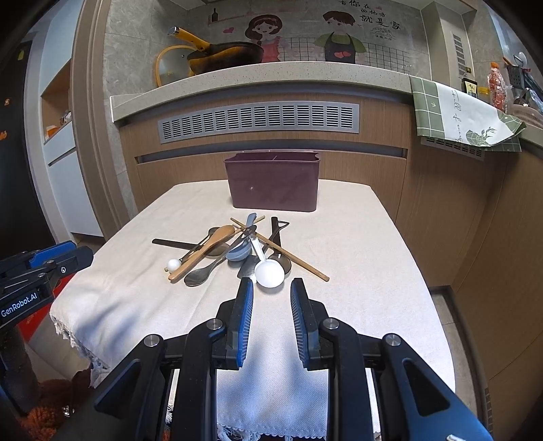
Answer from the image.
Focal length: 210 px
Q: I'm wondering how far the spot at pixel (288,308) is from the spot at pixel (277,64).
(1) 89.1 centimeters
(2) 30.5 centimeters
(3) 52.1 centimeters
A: (3) 52.1 centimeters
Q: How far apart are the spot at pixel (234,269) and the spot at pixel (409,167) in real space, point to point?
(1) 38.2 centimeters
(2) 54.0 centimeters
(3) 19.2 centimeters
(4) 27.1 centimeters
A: (2) 54.0 centimeters
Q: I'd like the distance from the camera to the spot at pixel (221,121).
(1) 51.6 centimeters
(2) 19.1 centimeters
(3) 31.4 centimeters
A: (1) 51.6 centimeters
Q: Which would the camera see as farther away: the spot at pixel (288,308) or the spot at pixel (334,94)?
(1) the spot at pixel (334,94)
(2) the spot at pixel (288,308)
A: (1) the spot at pixel (334,94)
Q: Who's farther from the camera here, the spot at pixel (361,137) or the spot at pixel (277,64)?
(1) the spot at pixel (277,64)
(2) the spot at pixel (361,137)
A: (2) the spot at pixel (361,137)
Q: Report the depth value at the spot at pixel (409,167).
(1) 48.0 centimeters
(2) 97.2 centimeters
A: (1) 48.0 centimeters
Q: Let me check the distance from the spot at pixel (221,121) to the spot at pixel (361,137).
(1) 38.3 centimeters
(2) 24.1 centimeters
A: (1) 38.3 centimeters
